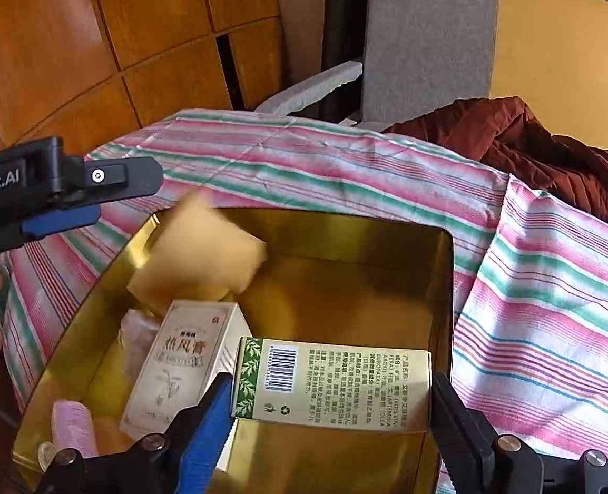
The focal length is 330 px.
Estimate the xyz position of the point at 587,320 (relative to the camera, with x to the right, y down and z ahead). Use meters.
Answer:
(0.234, 0.052, 0.186)

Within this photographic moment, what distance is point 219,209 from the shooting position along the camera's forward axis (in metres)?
0.277

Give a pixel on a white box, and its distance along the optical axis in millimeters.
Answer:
[184, 360], 170 millimeters

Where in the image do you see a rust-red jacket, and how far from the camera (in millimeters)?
[595, 165], 323 millimeters

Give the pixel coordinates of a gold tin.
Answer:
[442,292]

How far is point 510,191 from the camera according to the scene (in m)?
0.308

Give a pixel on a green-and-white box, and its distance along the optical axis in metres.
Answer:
(332, 386), 0.101 metres

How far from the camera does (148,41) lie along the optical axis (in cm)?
75.0

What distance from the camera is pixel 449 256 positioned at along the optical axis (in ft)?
0.635

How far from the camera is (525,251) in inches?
10.10

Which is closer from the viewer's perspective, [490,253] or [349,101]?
[490,253]

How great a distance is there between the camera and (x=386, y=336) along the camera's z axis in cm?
21.6

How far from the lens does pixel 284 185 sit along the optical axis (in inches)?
14.82

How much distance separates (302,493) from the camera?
0.149 metres

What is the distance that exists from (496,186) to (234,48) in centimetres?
105.7

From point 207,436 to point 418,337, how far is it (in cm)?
17.0

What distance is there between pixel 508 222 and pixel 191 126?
0.595 m

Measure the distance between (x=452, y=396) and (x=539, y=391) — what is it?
13.9cm

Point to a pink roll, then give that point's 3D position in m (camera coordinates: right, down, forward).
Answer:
[76,428], at (-0.168, 0.121, 0.162)

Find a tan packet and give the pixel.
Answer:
(205,249)

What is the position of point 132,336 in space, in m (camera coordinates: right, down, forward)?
(-0.130, 0.062, 0.212)

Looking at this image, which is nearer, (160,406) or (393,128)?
(160,406)

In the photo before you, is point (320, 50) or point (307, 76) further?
point (307, 76)
